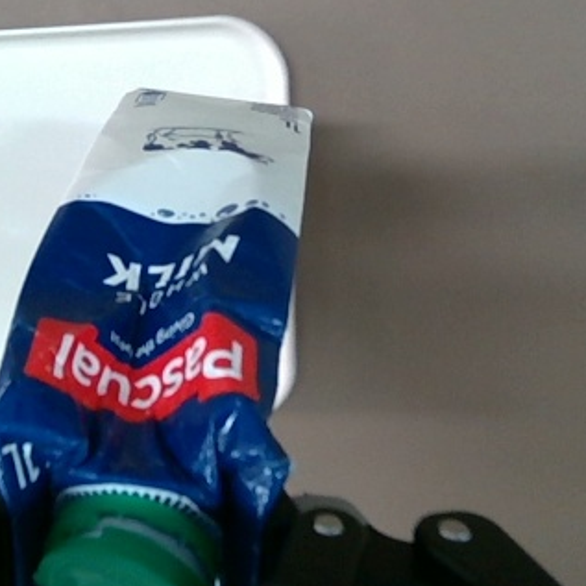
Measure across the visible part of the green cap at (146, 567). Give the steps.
Physical size ≈ 2.9 cm
Opposite edges: (39, 567), (215, 567)
Apparent size = 215 - 39 = 176 px
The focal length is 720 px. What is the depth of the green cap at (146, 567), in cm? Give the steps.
Distance = focal length × physical size / apparent size = 720 × 2.9 / 176 = 11.9 cm
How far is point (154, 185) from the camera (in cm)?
18.6
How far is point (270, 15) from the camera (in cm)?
36.3
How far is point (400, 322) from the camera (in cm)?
38.9
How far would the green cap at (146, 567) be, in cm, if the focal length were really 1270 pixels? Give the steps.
Distance = focal length × physical size / apparent size = 1270 × 2.9 / 176 = 20.9 cm
